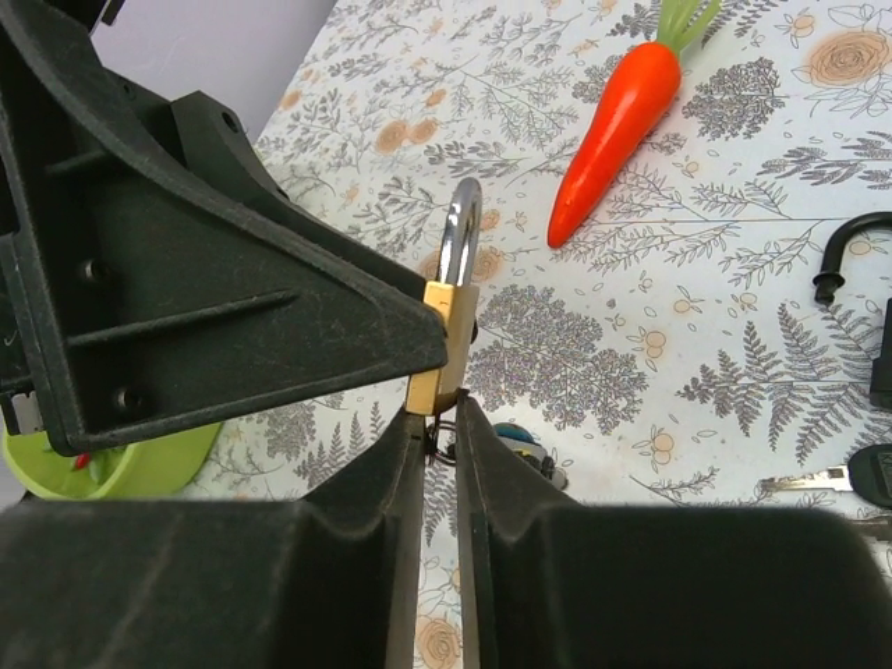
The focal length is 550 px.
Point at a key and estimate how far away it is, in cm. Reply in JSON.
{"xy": [866, 477], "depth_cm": 23.4}
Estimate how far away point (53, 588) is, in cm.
3.1
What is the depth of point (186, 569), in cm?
3.1
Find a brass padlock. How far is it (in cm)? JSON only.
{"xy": [450, 293], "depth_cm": 12.3}
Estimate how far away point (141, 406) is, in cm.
12.5
